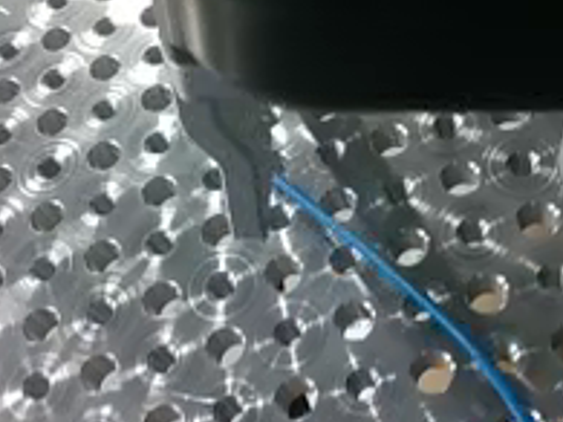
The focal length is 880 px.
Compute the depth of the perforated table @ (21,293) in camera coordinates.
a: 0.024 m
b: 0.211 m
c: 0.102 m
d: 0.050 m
b

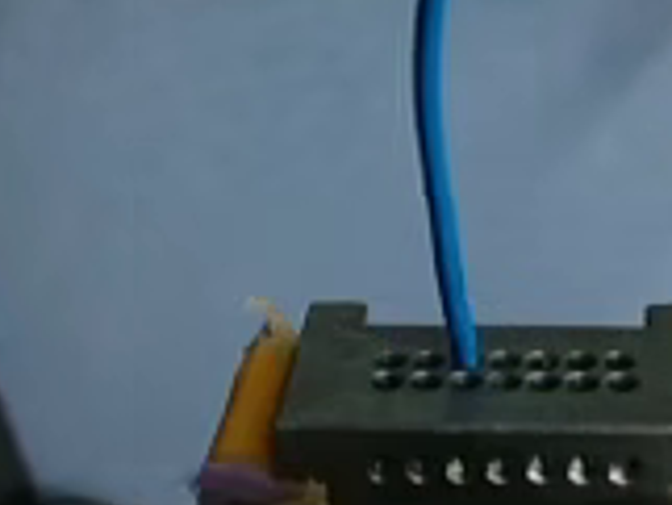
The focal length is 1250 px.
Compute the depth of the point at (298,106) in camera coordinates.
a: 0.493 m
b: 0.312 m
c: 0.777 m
c

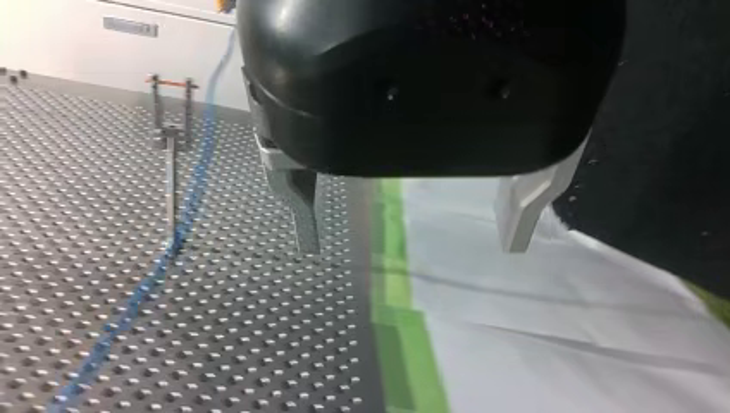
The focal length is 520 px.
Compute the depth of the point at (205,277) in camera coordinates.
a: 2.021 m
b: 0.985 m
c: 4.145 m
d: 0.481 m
d

